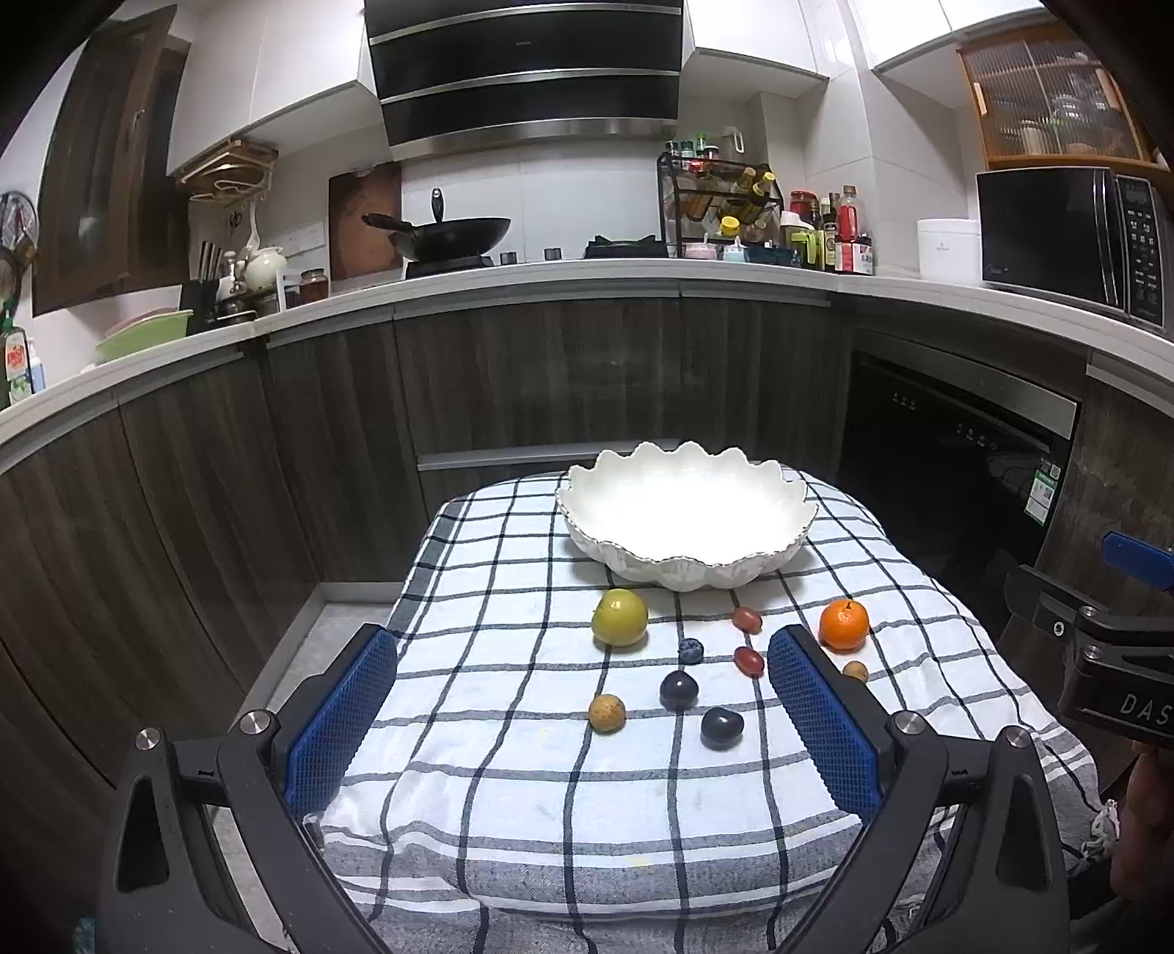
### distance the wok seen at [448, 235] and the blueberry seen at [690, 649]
Best guess: 102.4cm.

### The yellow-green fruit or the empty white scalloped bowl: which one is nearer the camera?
The yellow-green fruit, by the look of it.

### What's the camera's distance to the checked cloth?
The camera is 25.8cm from the checked cloth.

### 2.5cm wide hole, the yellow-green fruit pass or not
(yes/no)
no

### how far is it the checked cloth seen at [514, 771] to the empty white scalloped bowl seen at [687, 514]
It comes to 39.0cm.

